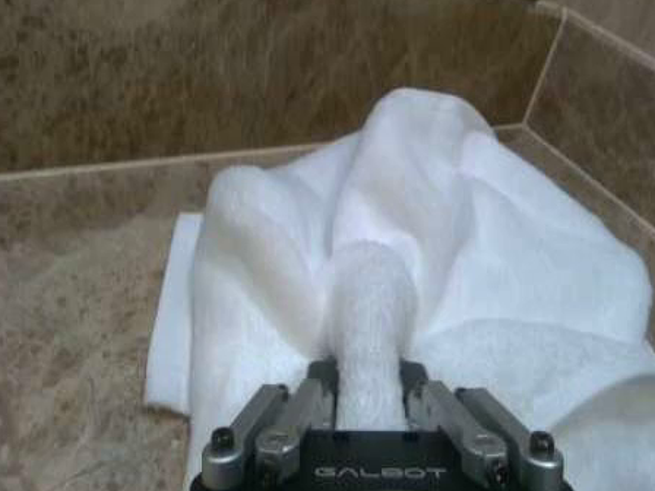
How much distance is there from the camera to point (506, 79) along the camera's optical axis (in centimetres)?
51.9

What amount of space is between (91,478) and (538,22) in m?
0.519

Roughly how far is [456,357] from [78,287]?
0.173m

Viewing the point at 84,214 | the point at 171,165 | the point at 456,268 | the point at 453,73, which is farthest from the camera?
the point at 453,73

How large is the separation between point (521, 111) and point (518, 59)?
2.75 inches

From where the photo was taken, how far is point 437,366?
0.196 meters

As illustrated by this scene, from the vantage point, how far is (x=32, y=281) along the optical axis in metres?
0.221

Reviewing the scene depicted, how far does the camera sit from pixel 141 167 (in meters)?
0.301

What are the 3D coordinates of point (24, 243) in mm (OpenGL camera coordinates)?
(-146, 1, -234)

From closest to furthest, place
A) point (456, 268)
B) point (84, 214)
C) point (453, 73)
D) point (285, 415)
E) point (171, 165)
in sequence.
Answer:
point (285, 415) < point (456, 268) < point (84, 214) < point (171, 165) < point (453, 73)

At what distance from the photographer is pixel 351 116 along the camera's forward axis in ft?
1.302

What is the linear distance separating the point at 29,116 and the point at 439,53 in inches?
12.62

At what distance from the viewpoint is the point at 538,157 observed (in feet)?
1.797

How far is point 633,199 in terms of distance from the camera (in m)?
0.510

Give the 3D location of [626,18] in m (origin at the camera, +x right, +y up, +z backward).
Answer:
(0.331, 0.189, -0.508)

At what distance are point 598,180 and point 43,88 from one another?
0.540 m

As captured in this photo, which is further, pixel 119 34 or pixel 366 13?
pixel 366 13

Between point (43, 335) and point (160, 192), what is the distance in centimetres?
10.5

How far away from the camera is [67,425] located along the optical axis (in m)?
0.182

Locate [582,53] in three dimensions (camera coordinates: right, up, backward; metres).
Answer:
(0.294, 0.166, -0.533)

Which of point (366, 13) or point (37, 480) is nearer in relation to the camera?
point (37, 480)

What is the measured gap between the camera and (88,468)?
0.176 meters

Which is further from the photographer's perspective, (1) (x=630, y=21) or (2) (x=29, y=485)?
(1) (x=630, y=21)
